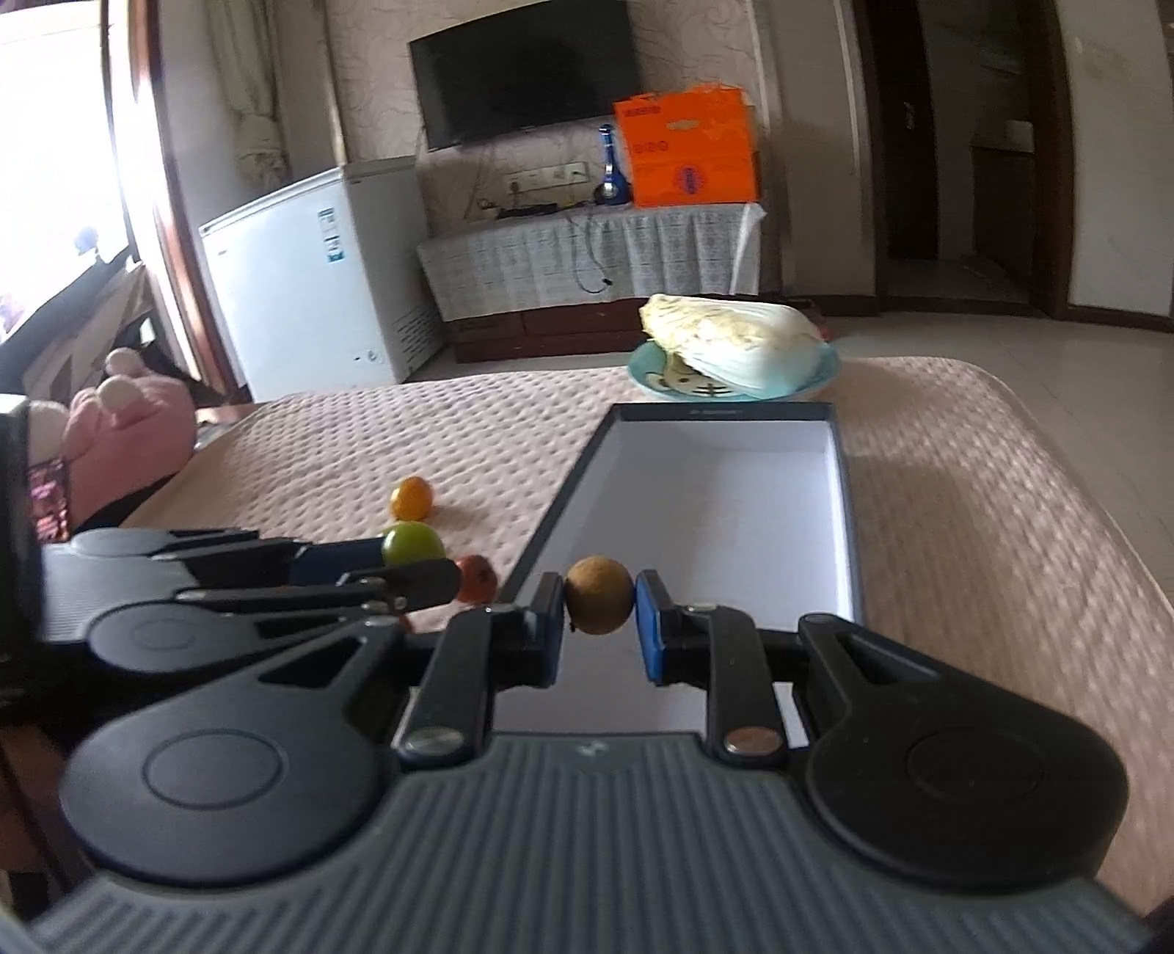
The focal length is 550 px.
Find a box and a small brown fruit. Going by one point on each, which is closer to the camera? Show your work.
Box: at (690, 144), depth ≈ 148.9 cm
Small brown fruit: at (596, 591), depth ≈ 12.7 cm
Compare the depths: 12.7 < 148.9
Answer: small brown fruit
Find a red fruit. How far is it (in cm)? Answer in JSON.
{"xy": [478, 581], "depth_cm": 30.8}
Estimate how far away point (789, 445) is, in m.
0.398
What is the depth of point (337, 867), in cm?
3.4
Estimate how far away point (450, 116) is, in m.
1.885
